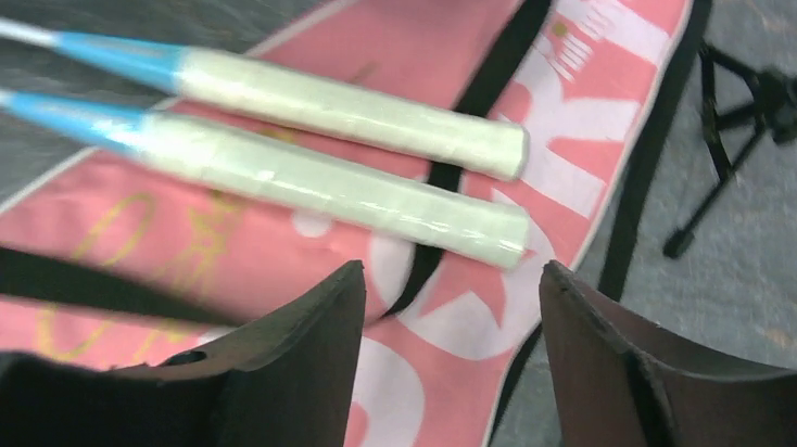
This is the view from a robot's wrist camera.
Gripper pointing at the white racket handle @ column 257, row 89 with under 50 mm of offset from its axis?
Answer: No.
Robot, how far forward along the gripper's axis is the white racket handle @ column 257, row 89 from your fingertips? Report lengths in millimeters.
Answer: 93 mm.
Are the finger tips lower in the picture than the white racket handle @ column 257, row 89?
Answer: Yes.
